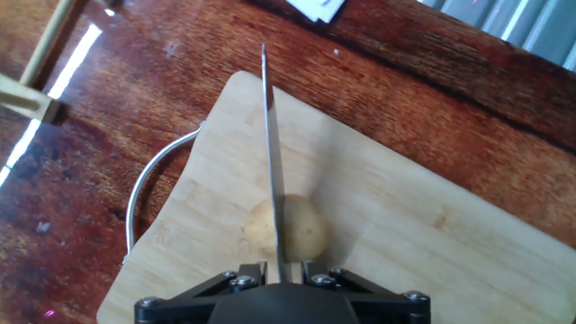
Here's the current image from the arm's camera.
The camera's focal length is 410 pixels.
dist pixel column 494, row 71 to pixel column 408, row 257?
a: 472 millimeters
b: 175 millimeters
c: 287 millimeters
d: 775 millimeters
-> b
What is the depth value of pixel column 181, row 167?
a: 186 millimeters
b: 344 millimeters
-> b
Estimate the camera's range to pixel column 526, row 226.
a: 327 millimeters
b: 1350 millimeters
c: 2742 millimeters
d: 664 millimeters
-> a
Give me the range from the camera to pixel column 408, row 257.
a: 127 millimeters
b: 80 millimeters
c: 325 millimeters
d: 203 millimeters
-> c
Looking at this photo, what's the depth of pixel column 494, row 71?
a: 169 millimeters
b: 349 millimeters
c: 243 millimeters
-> b
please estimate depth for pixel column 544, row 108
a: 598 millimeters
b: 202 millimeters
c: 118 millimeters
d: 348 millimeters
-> d
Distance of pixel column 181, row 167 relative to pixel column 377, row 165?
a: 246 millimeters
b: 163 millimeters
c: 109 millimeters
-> b
